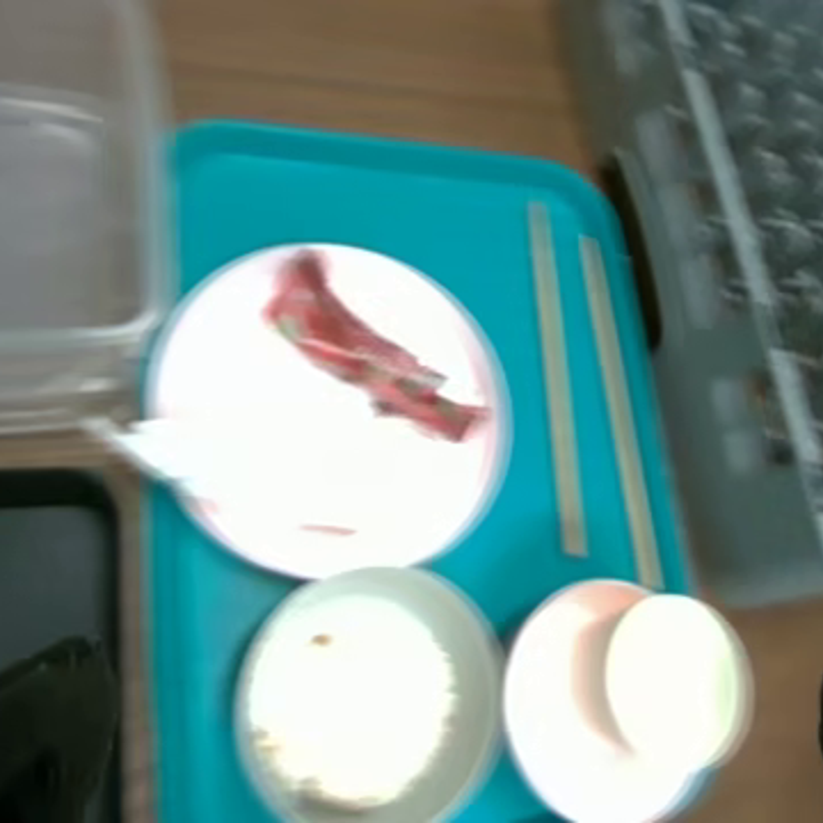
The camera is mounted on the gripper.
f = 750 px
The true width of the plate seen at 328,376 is 17.8 centimetres.
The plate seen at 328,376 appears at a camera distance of 40.9 centimetres.
